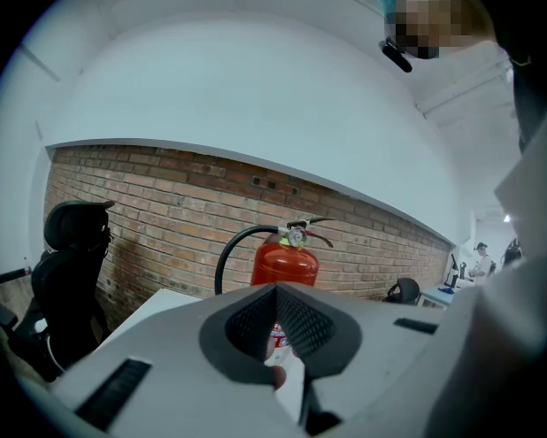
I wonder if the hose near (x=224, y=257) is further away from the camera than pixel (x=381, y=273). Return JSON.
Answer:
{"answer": false}
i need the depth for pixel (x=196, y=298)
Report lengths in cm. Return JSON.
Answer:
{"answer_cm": 55.9}
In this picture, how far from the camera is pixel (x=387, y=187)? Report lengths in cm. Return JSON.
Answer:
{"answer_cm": 60.5}
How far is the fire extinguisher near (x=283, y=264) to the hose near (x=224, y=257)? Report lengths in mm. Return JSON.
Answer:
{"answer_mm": 103}
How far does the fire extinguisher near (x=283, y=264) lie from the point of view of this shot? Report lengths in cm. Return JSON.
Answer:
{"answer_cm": 21.5}
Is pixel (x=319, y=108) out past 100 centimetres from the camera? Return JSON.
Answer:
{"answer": false}
